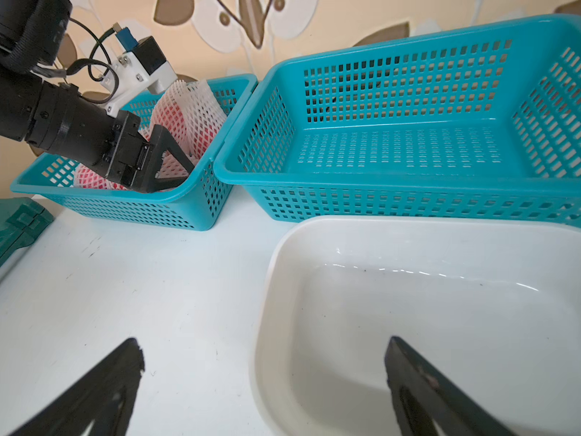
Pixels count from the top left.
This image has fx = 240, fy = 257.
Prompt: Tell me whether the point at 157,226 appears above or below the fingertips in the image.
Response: Above.

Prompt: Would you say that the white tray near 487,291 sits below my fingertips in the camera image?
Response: No.

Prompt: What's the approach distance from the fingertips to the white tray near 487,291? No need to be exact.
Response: 10 centimetres.

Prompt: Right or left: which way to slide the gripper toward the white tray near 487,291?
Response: Right.

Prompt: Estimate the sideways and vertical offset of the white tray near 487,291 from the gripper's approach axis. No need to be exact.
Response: Right by 20 centimetres and down by 6 centimetres.

